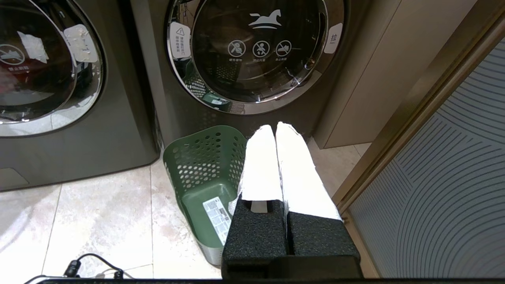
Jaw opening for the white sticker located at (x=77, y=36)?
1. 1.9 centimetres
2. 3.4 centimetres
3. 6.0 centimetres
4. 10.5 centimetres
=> 3. 6.0 centimetres
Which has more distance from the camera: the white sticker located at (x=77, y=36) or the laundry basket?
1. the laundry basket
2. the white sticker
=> 1. the laundry basket
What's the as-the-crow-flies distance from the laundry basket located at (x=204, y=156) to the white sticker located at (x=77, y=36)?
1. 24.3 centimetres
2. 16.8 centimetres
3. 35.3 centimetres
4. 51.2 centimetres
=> 4. 51.2 centimetres
